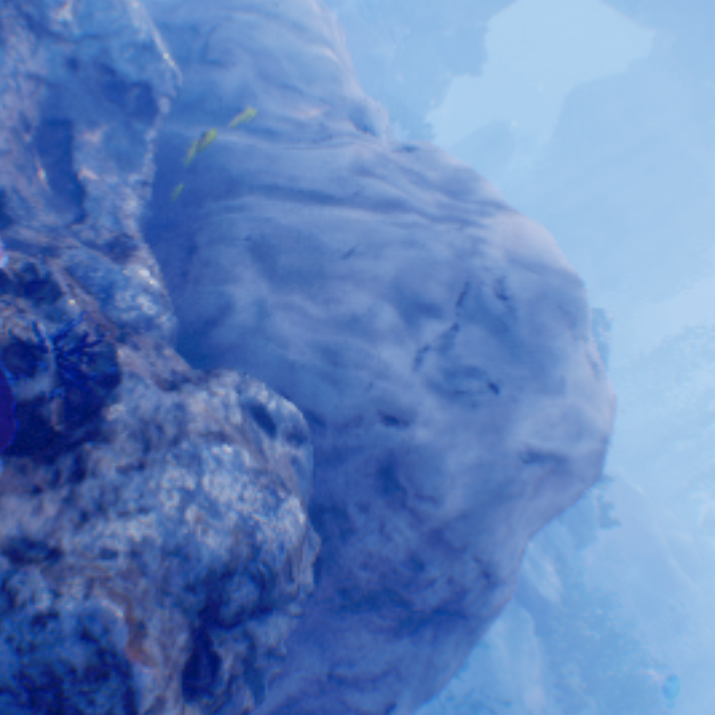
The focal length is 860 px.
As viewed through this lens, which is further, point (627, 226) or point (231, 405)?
point (627, 226)

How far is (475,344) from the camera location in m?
8.25

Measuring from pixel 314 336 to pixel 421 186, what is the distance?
8.72 ft

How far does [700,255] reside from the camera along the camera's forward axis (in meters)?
39.6

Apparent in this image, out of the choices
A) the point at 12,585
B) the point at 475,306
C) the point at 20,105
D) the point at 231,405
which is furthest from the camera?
the point at 475,306

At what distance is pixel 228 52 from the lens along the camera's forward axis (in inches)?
423

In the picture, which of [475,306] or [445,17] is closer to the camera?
[475,306]

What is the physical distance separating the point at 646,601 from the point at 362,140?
802 inches

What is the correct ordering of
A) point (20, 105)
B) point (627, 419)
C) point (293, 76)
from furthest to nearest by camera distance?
point (627, 419), point (293, 76), point (20, 105)

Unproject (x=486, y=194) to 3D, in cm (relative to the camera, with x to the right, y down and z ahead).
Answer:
(144, -191, 972)

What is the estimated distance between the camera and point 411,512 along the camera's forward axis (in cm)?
723

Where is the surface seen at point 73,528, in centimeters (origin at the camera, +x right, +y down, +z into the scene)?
(-154, 90, 465)

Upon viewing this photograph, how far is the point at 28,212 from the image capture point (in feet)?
22.8

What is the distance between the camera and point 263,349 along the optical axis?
7402 mm

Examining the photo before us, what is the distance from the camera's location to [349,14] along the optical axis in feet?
84.5

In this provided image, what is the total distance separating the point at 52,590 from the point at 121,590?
42 cm

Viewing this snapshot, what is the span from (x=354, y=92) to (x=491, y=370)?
5.43 metres

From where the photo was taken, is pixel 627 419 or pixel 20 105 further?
pixel 627 419

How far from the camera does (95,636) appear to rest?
170 inches

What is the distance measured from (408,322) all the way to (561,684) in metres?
11.9

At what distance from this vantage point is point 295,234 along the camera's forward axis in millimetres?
8306

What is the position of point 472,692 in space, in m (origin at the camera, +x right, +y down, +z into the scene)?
(1.84, 5.40, 14.75)

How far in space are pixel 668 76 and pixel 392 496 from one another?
36.6 m
